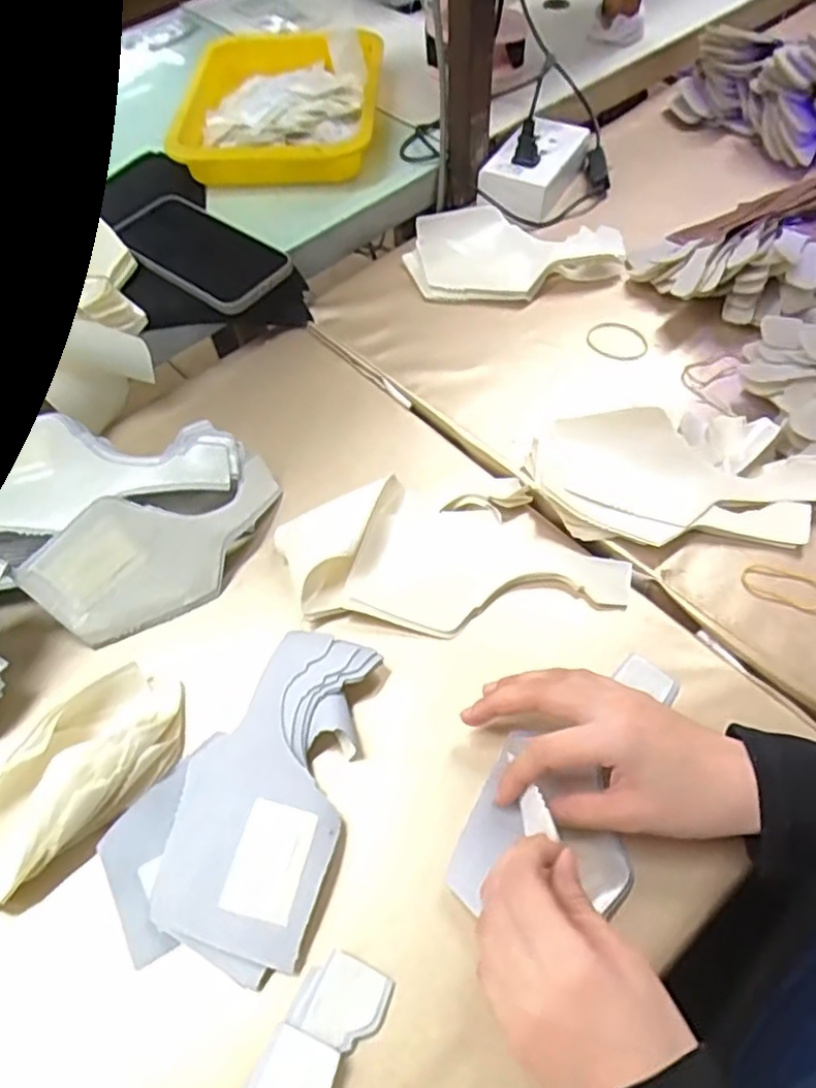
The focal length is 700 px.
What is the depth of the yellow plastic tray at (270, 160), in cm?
73.7
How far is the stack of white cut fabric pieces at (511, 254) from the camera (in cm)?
62.2
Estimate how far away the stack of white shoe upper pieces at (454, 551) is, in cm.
47.2
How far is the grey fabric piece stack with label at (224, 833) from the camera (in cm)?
39.5
